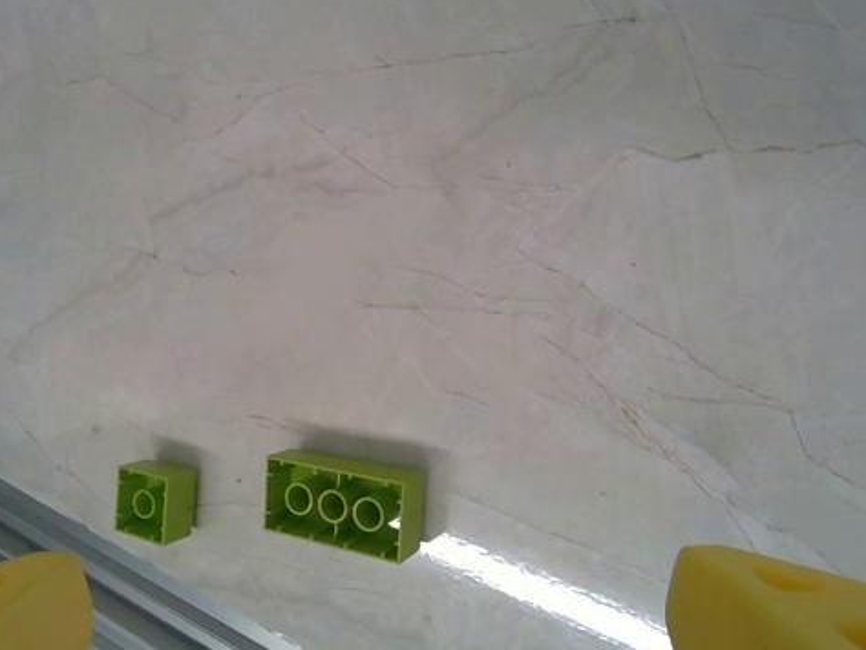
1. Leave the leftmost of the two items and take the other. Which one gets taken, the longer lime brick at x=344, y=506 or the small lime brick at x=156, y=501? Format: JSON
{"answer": "the longer lime brick"}
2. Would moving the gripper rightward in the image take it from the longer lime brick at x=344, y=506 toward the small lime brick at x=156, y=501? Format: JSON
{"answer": "no"}
